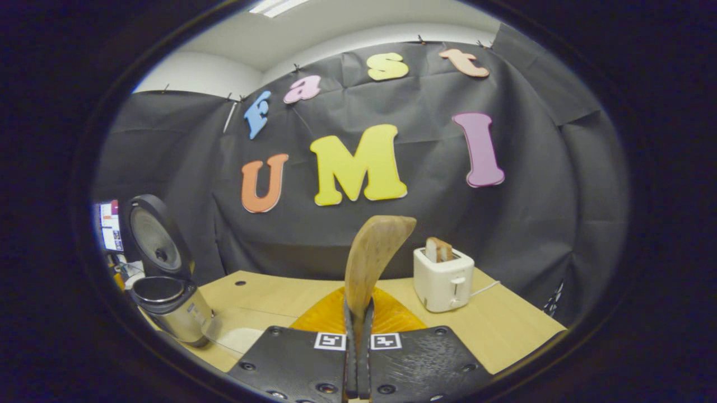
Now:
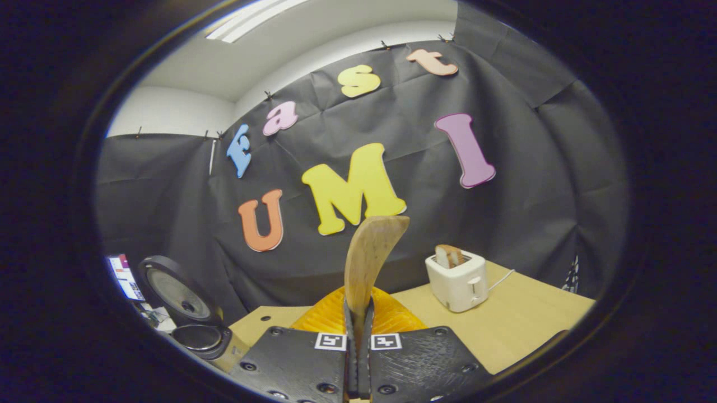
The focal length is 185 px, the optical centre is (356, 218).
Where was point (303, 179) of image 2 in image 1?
[312, 147]
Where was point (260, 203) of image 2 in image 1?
[264, 165]
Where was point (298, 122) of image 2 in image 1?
[319, 95]
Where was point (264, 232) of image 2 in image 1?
[261, 193]
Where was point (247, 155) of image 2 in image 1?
[263, 119]
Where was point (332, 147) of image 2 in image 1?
[346, 122]
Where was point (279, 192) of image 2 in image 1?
[285, 157]
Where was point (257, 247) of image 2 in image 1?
[251, 207]
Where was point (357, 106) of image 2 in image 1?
[380, 88]
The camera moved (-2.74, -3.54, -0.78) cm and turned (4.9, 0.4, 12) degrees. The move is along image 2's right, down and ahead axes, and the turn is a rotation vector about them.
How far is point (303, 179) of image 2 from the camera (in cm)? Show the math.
Match in image 1: (312, 147)
Lens distortion: too large to triangulate
Depth by eye ≈ 70.2 cm
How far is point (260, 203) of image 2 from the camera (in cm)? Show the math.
Match in image 1: (264, 165)
Lens distortion: too large to triangulate
Depth by eye ≈ 77.3 cm
